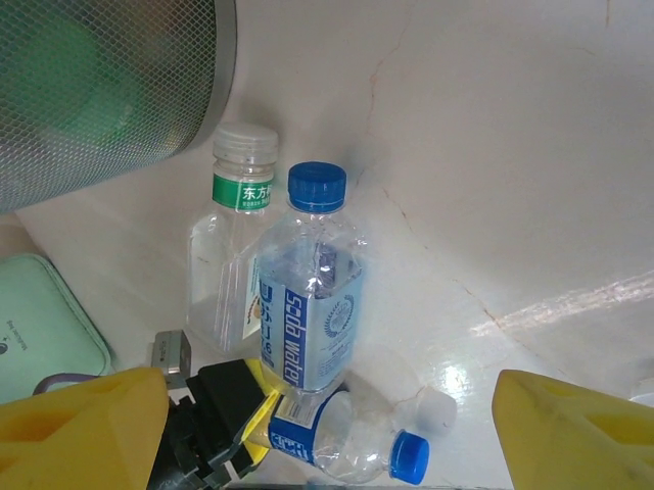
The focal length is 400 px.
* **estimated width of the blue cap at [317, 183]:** 0.031 metres
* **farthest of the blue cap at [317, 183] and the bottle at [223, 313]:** The bottle
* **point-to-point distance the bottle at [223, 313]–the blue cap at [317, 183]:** 0.126 metres
